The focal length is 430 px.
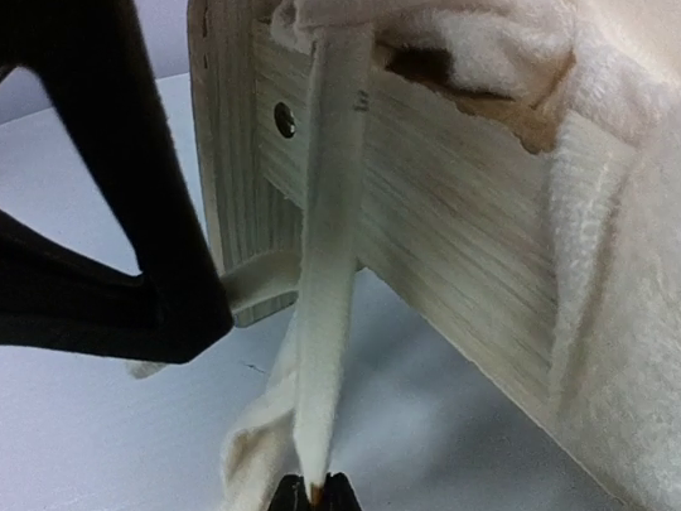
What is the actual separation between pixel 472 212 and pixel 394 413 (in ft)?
0.339

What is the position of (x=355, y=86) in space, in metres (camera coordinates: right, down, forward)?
(0.003, -0.033, 0.080)

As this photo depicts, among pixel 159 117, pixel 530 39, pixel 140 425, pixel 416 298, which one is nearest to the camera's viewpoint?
pixel 159 117

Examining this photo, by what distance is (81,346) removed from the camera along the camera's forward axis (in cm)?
6.1

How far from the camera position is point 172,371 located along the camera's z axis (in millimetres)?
158

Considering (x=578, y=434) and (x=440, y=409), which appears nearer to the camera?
(x=578, y=434)

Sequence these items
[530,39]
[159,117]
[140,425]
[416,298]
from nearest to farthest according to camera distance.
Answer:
[159,117]
[530,39]
[416,298]
[140,425]

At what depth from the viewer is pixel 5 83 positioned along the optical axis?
314 millimetres

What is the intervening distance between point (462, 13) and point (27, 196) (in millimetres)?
286

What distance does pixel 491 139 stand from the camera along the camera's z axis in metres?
0.068

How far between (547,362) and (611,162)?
0.037 meters

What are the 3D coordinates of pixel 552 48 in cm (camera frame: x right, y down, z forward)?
(3.7, -3.5, 6.3)

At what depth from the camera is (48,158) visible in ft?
0.902

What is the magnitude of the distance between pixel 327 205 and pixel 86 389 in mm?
131

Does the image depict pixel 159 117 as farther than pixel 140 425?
No

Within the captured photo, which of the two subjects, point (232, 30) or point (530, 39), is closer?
point (530, 39)

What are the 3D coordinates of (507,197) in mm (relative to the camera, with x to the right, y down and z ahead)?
(28, -10, 69)

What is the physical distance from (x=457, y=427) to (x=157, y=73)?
0.444 metres

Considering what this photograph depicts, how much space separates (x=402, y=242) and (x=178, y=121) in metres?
0.291

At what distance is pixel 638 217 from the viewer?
0.168ft

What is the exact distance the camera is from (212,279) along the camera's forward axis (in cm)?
6.7

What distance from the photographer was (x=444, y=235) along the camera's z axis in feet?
0.274

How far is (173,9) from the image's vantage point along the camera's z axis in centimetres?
37.9
